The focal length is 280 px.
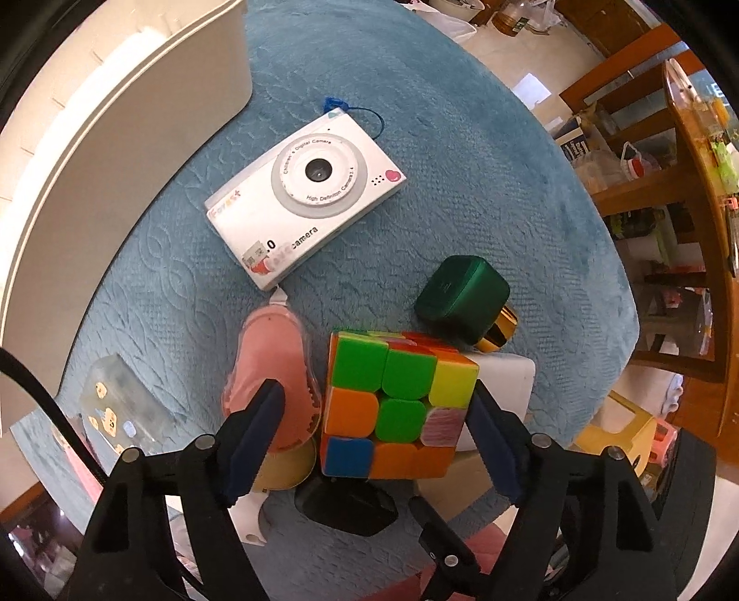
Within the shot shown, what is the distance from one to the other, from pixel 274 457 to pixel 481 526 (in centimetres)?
17.7

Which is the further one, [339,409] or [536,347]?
[536,347]

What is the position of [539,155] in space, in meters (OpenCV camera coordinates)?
(0.123, -0.112, 0.158)

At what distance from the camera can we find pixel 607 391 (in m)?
0.180

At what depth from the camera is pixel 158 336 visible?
13.0cm

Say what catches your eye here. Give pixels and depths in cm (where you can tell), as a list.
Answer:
- white bin (115, 139)
- sticker box (120, 407)
- blue mat (461, 162): 15.0 cm
- black plug (346, 504): 13.0 cm
- multicoloured puzzle cube (396, 407): 9.8 cm
- gold cap (499, 330): 13.0 cm

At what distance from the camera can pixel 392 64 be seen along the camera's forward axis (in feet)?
0.458

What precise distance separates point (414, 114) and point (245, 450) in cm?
19.0

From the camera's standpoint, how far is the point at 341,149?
0.385 ft

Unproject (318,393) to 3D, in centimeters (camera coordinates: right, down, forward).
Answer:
(-2.4, 3.9, 12.7)

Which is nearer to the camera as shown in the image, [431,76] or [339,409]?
[339,409]

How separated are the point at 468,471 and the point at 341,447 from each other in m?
0.090

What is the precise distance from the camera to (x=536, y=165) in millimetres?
157

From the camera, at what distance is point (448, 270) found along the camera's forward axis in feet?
0.447

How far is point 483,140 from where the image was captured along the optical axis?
0.496ft

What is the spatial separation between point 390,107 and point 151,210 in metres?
0.158

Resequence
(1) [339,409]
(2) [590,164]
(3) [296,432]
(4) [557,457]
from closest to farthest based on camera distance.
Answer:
(4) [557,457], (1) [339,409], (3) [296,432], (2) [590,164]

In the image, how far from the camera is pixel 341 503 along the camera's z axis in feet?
0.424
